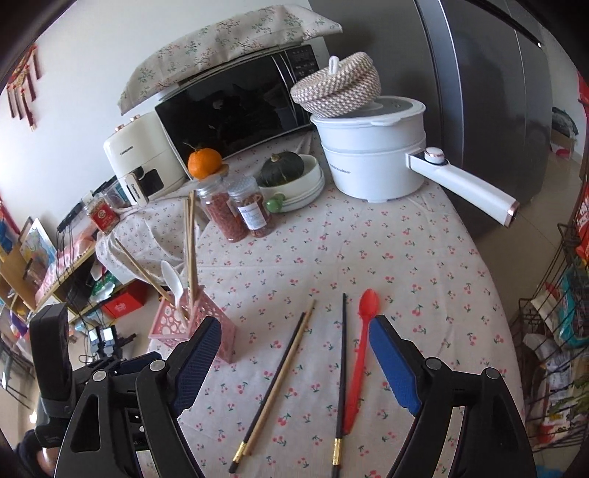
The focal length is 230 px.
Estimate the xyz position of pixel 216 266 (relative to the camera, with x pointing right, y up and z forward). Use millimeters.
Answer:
(-165, -16, 449)

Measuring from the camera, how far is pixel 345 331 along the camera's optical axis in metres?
0.277

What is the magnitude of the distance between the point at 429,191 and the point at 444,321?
0.959 ft

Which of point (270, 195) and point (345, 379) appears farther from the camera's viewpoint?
point (270, 195)

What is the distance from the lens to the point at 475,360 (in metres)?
0.184

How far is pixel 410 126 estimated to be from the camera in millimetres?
300

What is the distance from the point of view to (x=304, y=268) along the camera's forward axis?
376mm

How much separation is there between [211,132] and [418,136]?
1.627ft

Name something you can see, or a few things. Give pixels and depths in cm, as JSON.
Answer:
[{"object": "white electric pot", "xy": [372, 161], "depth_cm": 35.6}, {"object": "red spoon", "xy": [363, 353], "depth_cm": 24.6}, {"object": "black chopstick", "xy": [343, 374], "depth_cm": 23.6}, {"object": "squash", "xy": [294, 176], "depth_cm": 46.2}, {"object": "woven basket", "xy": [337, 90], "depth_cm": 28.4}, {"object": "microwave", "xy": [235, 107], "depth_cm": 48.0}]

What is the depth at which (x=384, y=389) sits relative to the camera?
0.210 m

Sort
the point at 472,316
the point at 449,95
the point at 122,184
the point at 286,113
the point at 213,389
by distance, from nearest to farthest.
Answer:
the point at 472,316 → the point at 213,389 → the point at 449,95 → the point at 286,113 → the point at 122,184

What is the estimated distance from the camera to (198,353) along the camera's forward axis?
0.083 m

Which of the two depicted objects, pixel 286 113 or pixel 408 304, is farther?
pixel 286 113

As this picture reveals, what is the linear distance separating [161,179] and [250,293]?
0.513 metres

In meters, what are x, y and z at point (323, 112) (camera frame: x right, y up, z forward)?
(0.047, 0.254, 0.332)

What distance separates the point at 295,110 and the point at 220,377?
2.072 ft

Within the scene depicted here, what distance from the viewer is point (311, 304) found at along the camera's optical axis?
32.2cm

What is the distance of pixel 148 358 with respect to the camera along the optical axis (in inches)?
7.88
